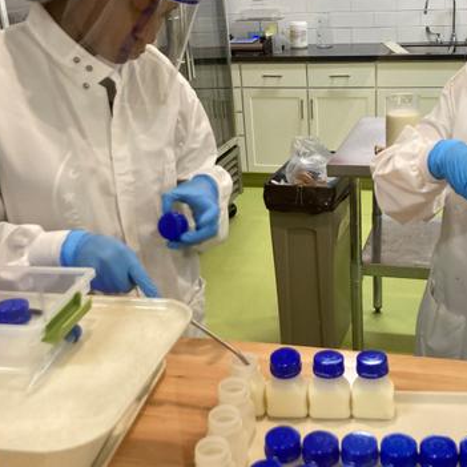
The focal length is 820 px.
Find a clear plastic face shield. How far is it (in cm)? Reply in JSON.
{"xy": [128, 1], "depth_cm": 130.8}
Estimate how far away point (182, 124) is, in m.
1.619
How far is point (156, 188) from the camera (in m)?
1.534
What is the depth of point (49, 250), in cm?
132.1
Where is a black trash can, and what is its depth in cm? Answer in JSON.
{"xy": [310, 258], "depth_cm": 249.0}
